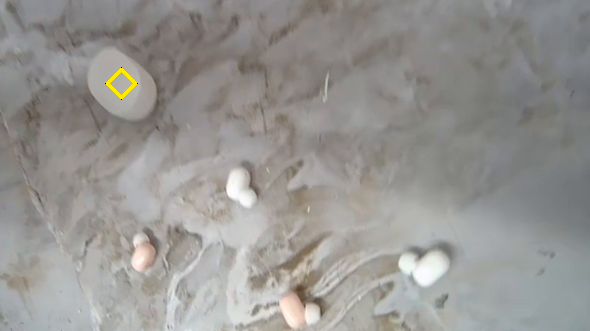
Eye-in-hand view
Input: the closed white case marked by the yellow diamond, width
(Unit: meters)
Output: Around 0.04 meters, I'd say.
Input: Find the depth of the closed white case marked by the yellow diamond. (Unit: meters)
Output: The closed white case marked by the yellow diamond sits about 0.31 meters away.
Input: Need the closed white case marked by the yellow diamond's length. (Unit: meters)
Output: That's around 0.06 meters.
